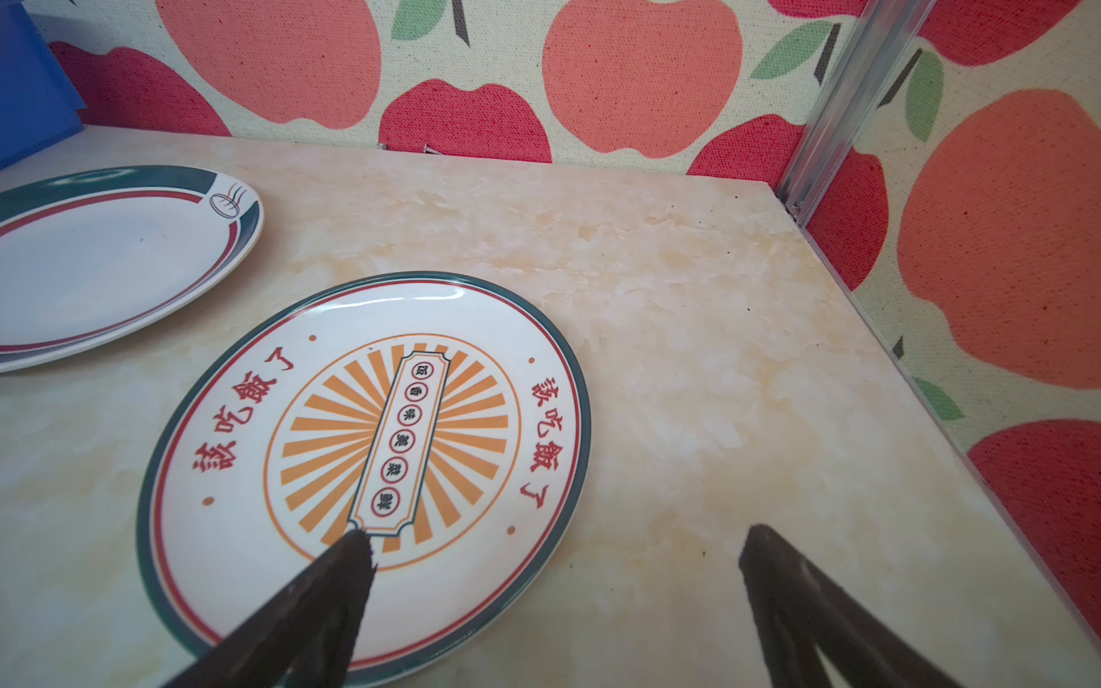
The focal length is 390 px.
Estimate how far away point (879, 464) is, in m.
0.198
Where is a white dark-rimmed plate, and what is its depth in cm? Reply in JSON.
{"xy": [391, 411], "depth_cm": 18.7}
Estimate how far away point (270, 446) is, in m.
0.172
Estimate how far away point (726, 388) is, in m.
0.221
